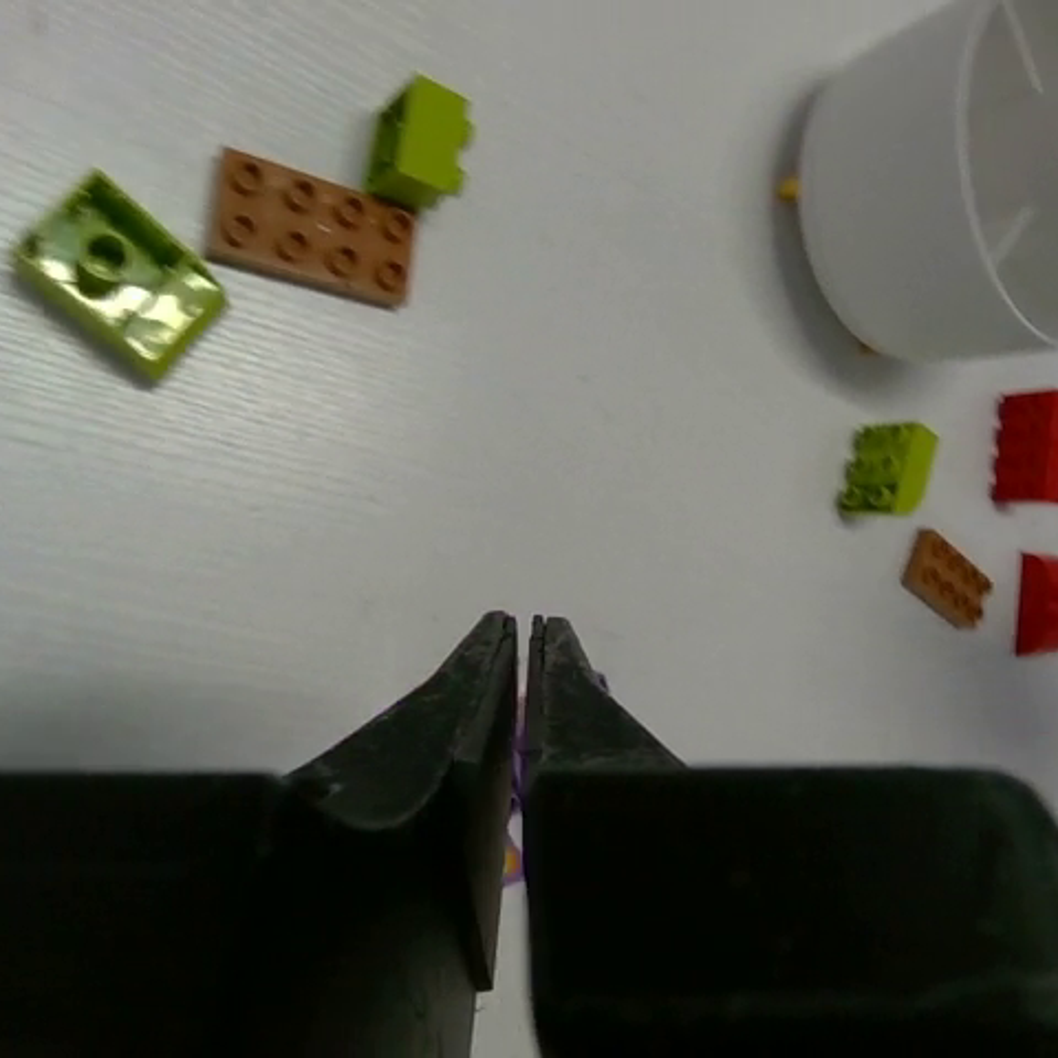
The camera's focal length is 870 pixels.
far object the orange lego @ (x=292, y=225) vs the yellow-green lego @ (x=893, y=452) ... yellow-green lego
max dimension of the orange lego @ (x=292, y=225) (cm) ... 6
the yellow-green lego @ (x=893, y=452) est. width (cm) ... 4
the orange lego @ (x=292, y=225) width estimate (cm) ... 3
